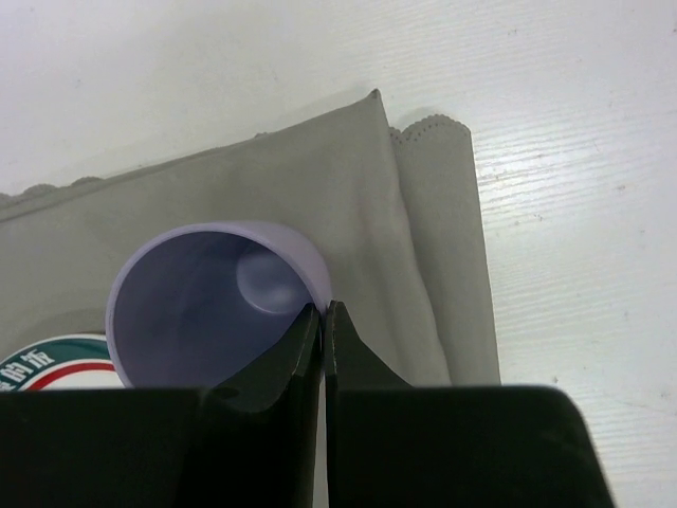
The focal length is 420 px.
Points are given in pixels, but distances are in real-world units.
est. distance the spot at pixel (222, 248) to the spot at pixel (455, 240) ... 12 cm.
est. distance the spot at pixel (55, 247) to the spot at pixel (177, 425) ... 29 cm.
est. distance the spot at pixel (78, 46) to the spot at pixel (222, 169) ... 13 cm.
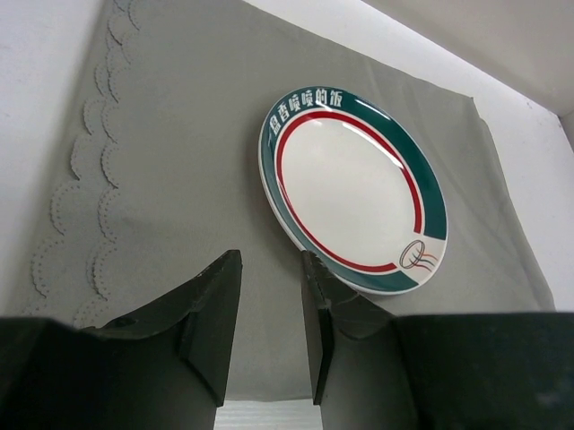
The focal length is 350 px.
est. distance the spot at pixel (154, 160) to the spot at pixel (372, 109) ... 23 cm.
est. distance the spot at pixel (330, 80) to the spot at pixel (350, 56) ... 6 cm.
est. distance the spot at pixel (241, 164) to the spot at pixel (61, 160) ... 12 cm.
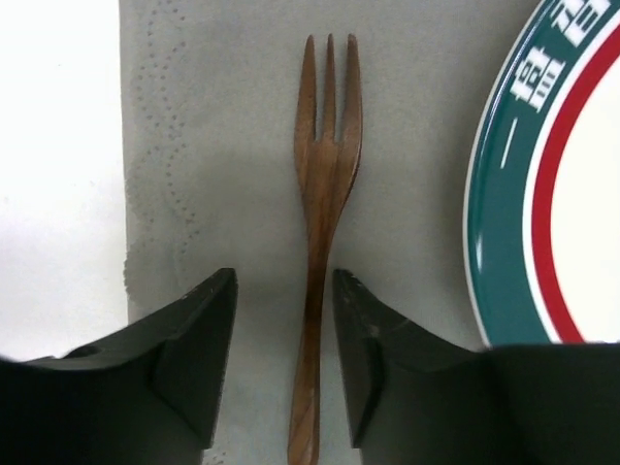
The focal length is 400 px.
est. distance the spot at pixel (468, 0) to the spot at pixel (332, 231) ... 8 cm.
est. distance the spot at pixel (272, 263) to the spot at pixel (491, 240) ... 8 cm.
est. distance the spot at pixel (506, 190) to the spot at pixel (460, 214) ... 2 cm.
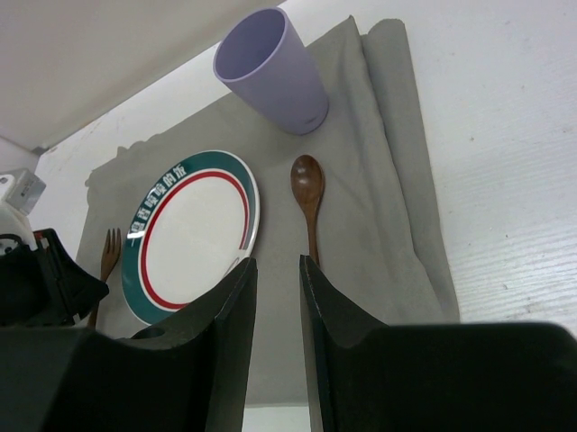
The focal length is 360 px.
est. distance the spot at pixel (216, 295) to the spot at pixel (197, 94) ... 48 cm.
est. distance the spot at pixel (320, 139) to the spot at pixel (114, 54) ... 44 cm.
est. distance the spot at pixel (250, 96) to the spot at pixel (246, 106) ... 12 cm.
